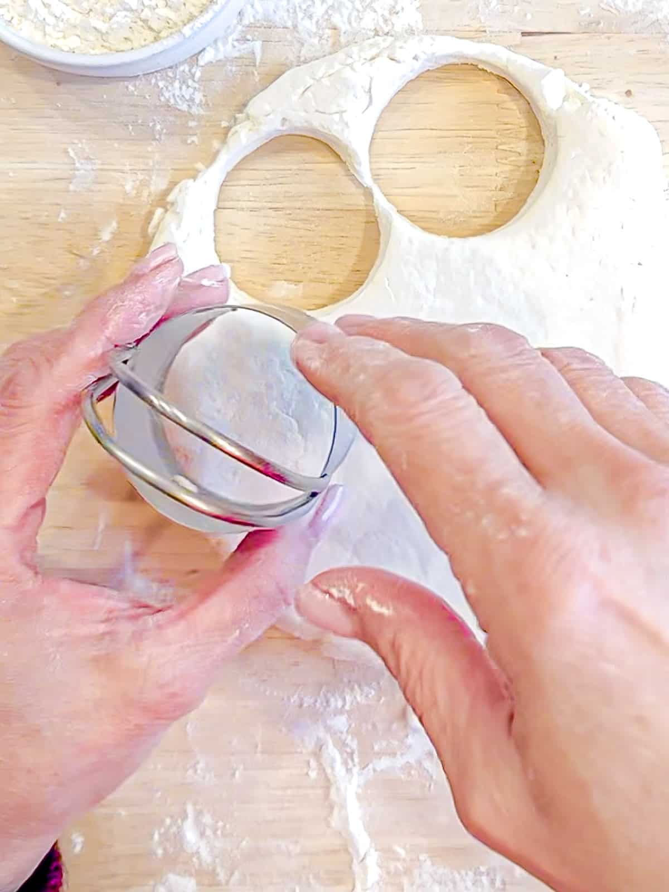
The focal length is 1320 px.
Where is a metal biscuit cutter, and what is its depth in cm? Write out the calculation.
Position in the image: (157, 451)
Edges: (111, 365), (299, 515)
Apparent size = sqrt((299 - 111)^2 + (515 - 365)^2) = 241 px
Real size ≈ 7.3 cm
Depth = focal length * real size / apparent size = 1320 * 7.3 / 241 = 40.0 cm
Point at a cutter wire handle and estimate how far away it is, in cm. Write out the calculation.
Position in the image: (206, 435)
Edges: (90, 386), (304, 507)
Apparent size = sqrt((304 - 90)^2 + (507 - 386)^2) = 246 px
Real size ≈ 6.6 cm
Depth = focal length * real size / apparent size = 1320 * 6.6 / 246 = 35.4 cm
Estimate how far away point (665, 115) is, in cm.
47.5
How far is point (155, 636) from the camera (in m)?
0.380
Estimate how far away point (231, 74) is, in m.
0.483
